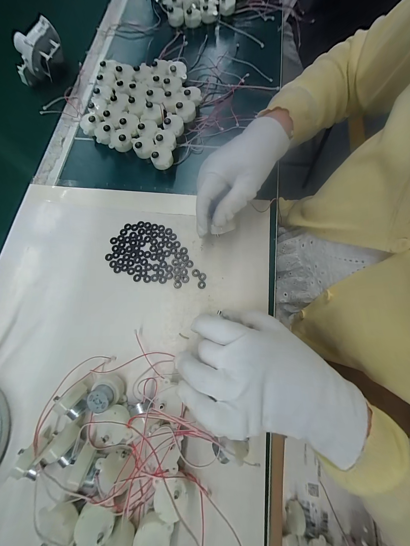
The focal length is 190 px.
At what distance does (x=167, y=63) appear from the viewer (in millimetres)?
331

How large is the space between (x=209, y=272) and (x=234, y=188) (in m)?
0.109

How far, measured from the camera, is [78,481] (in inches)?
7.12

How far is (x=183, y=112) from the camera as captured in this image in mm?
304

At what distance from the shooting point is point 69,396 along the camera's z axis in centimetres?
20.3

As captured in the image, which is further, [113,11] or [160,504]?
[113,11]

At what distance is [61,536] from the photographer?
170 millimetres

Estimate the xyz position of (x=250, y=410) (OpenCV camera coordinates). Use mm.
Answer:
(35, 105, 148)

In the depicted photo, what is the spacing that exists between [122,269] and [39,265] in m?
0.116

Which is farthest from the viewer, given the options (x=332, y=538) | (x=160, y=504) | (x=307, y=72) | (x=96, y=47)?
(x=96, y=47)

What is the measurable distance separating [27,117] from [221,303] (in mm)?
803

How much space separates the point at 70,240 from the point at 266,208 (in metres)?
0.282

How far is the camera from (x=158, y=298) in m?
0.257

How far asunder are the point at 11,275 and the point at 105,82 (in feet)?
1.140

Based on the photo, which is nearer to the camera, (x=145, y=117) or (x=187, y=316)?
(x=187, y=316)

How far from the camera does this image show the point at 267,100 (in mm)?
330

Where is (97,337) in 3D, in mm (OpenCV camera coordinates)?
(-134, 81, 243)

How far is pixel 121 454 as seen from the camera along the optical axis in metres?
0.200

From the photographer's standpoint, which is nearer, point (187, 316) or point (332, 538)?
point (187, 316)

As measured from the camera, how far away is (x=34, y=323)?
248 mm

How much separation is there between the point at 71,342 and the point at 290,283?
1.026 ft

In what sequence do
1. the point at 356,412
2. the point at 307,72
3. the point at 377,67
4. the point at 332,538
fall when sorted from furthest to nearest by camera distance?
the point at 332,538 → the point at 307,72 → the point at 377,67 → the point at 356,412
